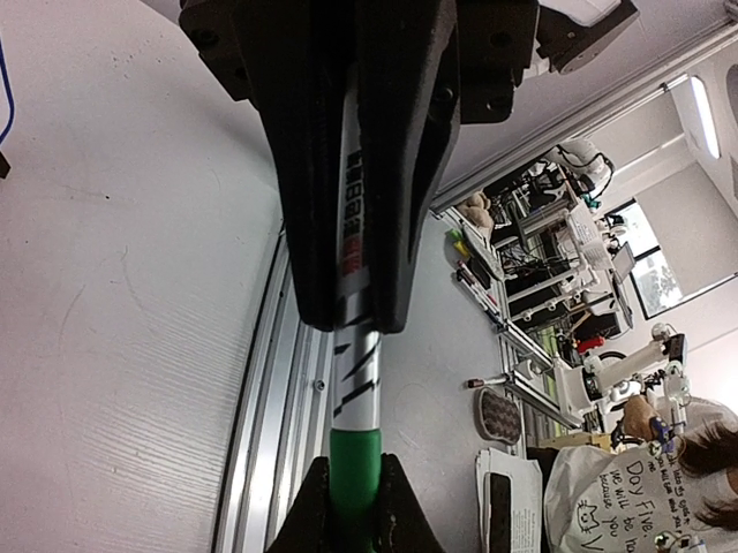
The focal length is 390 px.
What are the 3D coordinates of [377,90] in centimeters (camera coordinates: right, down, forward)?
(0.3, -3.4, 6.8)

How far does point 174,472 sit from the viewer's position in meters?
0.263

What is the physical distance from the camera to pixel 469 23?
0.303ft

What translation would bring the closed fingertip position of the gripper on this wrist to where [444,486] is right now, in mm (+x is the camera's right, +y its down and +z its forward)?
(115, 243, 375)

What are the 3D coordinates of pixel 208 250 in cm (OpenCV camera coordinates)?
(-15.4, -1.9, 38.2)

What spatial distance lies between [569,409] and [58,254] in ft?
3.359

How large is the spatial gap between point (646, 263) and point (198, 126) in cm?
512.5

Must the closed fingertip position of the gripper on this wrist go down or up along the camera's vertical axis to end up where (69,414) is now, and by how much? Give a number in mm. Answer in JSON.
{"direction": "down", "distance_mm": 56}

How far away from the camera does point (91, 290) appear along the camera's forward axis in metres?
0.276

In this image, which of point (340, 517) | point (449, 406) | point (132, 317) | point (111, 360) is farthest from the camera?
point (449, 406)

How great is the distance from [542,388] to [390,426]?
53.2cm

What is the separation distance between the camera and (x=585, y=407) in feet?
2.753

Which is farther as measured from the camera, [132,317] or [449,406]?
[449,406]

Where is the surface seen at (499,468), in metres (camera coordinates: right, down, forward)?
(0.232, 0.328, 0.563)

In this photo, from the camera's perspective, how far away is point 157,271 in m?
0.331

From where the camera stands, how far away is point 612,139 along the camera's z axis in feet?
12.887

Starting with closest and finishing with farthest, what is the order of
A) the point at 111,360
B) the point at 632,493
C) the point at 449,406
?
the point at 111,360 → the point at 449,406 → the point at 632,493

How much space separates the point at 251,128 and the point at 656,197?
17.395 ft

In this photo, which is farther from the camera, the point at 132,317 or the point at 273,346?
the point at 273,346

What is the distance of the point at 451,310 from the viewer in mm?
675

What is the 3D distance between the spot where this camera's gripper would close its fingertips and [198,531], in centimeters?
26.0

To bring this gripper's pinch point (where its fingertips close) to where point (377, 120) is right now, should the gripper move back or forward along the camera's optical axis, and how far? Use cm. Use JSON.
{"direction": "back", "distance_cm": 2.4}

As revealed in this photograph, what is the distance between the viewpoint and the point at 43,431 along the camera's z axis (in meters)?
0.203

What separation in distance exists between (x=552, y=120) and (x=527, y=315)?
1651mm

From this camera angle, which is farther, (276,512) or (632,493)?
(632,493)

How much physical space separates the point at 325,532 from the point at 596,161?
2.073 m

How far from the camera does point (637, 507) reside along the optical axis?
0.621 metres
